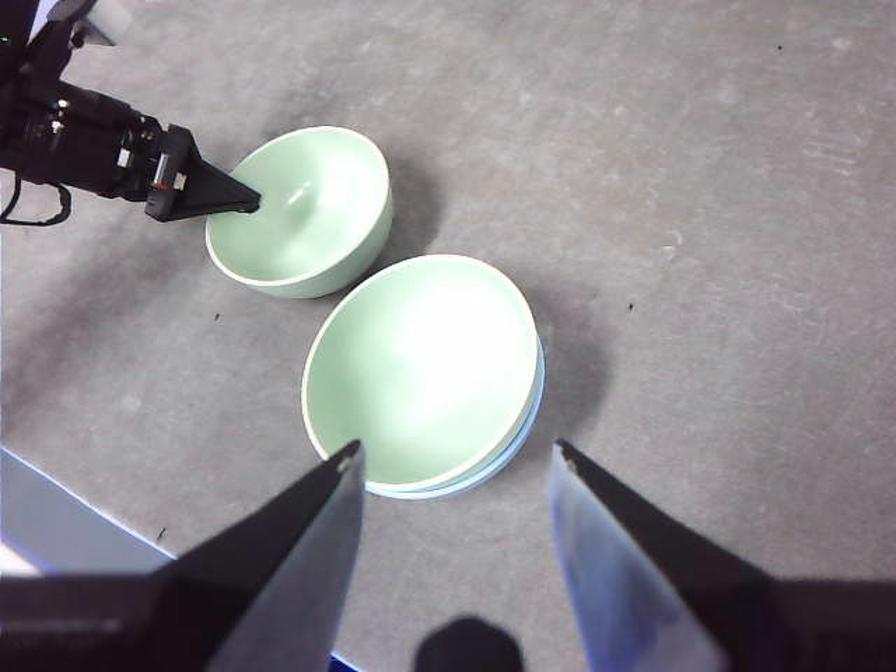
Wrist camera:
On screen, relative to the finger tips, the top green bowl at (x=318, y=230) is higher.
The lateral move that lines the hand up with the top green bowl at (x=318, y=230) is 10.7 centimetres to the left.
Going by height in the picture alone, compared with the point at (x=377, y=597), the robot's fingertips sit higher.
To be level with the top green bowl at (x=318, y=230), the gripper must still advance 36.6 centimetres.
